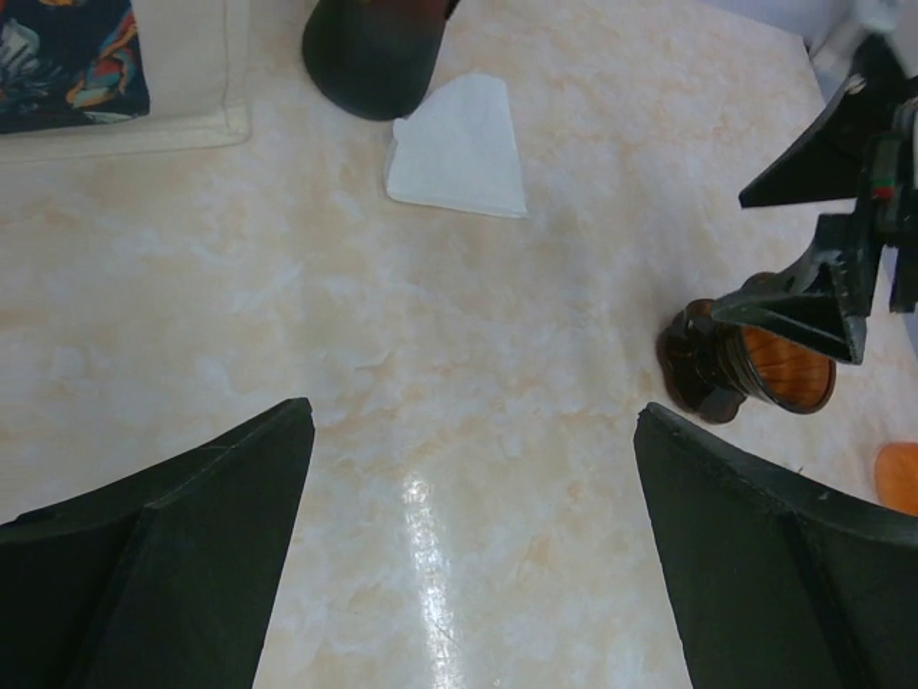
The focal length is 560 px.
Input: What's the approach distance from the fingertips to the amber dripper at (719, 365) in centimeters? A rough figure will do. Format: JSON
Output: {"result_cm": 18}
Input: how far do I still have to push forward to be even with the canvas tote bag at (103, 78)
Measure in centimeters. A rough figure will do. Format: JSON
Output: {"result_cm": 17}
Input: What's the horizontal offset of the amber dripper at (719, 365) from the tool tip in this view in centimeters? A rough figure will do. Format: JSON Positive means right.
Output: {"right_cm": 19}
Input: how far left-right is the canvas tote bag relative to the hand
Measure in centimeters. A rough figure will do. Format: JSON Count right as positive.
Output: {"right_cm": -16}
